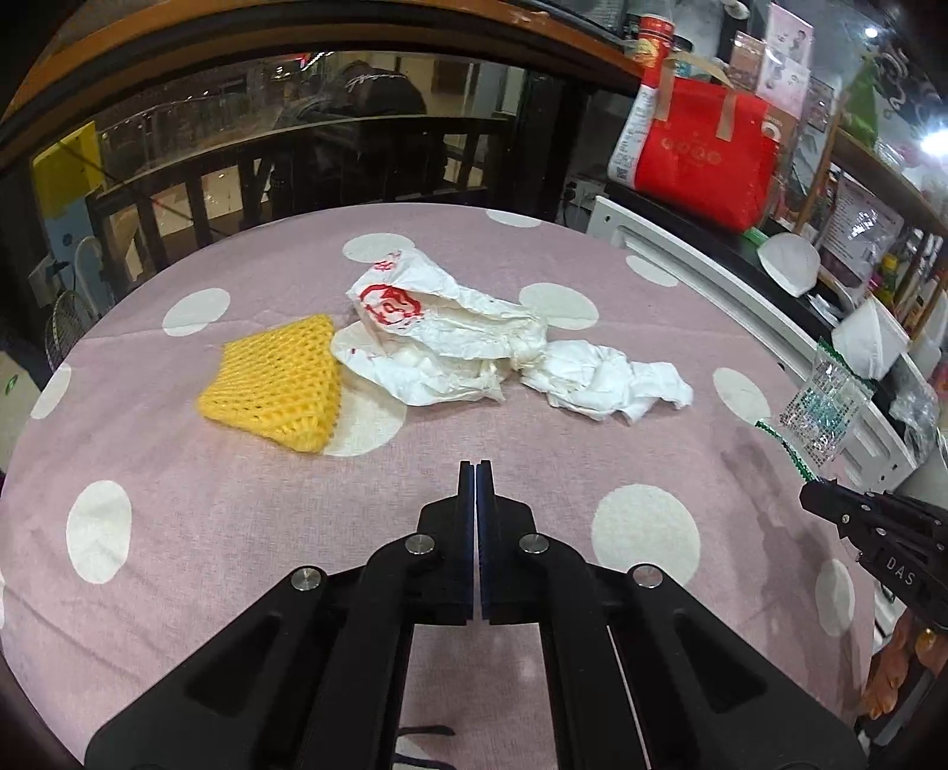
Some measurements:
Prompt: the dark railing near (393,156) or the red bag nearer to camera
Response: Between the dark railing near (393,156) and the red bag, the one that comes first in depth is the red bag.

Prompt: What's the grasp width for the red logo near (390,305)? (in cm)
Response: Edge to edge, the red logo near (390,305) spans 3.0 cm.

